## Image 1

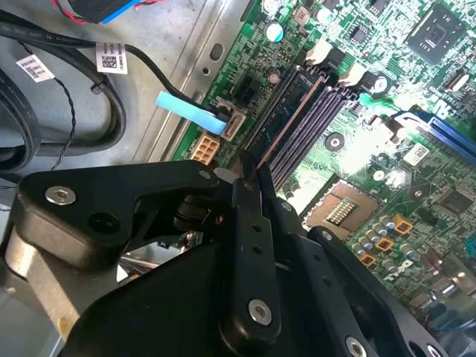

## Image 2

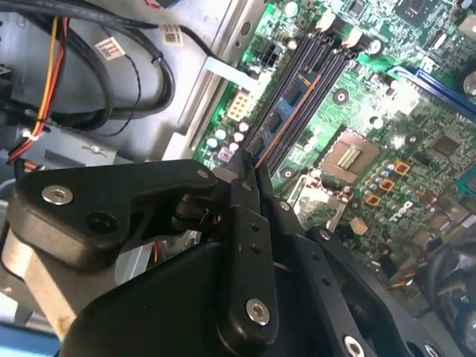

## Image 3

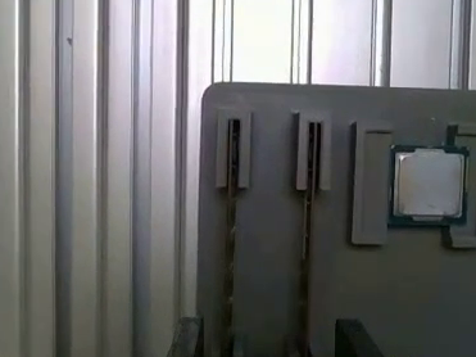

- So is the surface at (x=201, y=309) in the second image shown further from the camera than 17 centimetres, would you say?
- Nope
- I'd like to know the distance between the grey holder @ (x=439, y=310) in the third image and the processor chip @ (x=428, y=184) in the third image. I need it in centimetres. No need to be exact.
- 6 centimetres
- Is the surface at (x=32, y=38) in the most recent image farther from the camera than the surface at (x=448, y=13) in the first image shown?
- Yep
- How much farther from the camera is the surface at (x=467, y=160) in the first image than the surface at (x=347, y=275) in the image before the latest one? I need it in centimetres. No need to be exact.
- 9 centimetres
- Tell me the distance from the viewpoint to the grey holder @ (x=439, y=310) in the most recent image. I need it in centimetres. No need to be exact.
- 25 centimetres
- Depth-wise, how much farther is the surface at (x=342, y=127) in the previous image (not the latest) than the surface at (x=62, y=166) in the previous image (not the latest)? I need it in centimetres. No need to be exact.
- 4 centimetres
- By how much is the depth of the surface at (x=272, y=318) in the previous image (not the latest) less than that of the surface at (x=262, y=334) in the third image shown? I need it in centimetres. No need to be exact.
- 19 centimetres
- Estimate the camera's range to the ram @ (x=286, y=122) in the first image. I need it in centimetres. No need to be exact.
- 16 centimetres
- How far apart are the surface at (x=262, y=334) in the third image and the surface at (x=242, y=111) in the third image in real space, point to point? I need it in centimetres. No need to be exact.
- 11 centimetres
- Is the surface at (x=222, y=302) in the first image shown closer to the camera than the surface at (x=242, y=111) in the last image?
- Yep
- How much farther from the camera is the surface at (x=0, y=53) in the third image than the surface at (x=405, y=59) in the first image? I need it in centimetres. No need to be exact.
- 9 centimetres
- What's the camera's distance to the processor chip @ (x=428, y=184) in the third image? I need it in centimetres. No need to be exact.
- 23 centimetres
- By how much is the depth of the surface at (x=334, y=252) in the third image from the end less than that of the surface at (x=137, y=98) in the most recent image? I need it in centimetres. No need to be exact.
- 14 centimetres
